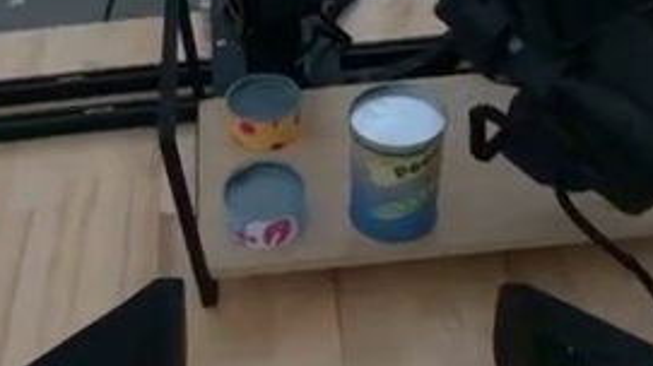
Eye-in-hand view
From the camera, how far is the point at (234, 160)? Tell me briefly.

Maybe 653 millimetres.

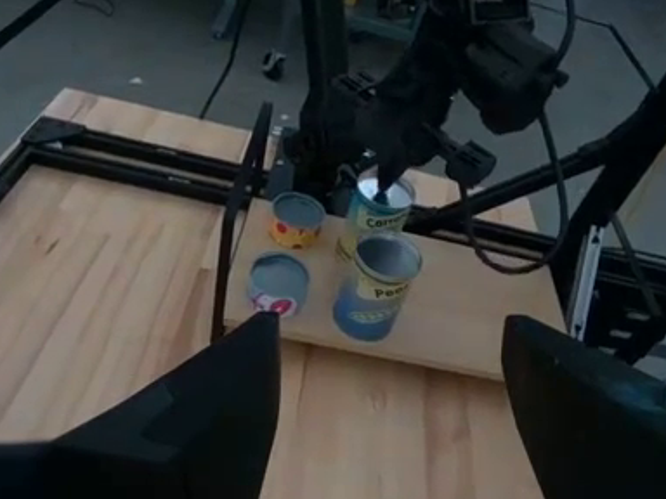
From the camera, how far is the point at (517, 494)? Tell me briefly.

Maybe 551 millimetres.

